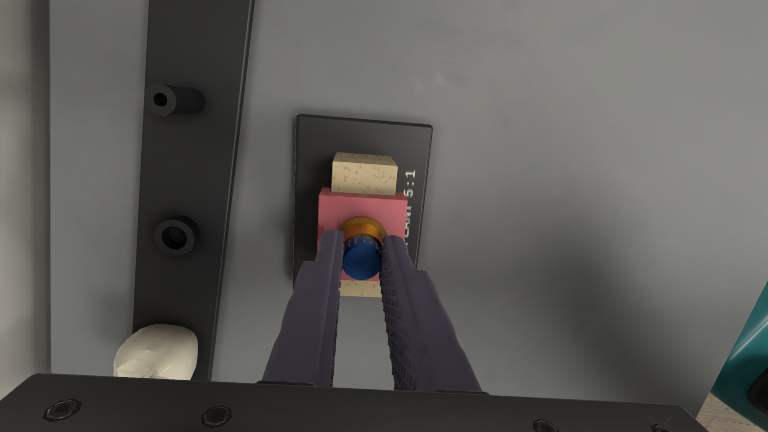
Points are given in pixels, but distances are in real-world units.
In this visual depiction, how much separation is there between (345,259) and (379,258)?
0.058 feet

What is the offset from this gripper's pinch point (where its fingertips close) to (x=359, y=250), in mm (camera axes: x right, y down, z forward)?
(0, -3, -11)

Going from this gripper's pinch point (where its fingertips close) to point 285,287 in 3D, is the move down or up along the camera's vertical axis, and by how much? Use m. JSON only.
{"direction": "down", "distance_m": 0.040}

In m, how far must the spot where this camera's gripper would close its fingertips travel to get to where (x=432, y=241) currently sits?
0.126

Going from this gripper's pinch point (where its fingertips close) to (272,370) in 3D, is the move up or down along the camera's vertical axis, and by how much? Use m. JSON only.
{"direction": "down", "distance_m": 0.017}

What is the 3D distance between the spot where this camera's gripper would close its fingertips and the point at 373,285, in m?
0.055

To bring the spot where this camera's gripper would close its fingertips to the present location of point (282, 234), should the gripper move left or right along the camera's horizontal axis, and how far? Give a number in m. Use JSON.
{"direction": "left", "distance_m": 0.070}

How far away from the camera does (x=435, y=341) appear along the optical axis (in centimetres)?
11.2

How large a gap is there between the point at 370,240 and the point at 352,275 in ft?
0.068

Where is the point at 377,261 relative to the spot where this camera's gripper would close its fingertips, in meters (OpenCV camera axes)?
(0.009, 0.003, -0.009)

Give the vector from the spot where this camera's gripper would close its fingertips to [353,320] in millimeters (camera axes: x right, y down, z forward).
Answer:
(-15, 72, 129)

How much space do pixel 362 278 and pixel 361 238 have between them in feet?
0.069

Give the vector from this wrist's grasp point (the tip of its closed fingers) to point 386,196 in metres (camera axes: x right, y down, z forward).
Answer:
(0.014, -0.032, 0.027)

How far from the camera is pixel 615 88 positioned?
297mm

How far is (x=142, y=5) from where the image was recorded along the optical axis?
259 millimetres

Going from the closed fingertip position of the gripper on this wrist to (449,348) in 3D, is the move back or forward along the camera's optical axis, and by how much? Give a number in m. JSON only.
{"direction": "back", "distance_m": 0.097}

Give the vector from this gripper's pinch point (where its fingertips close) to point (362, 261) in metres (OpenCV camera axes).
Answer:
(0.001, 0.003, -0.010)

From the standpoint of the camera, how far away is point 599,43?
0.287 metres

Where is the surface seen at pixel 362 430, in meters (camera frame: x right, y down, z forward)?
(-0.004, 0.037, 0.065)

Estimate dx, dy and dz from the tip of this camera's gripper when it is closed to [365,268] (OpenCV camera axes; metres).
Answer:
(0.002, 0.007, -0.008)
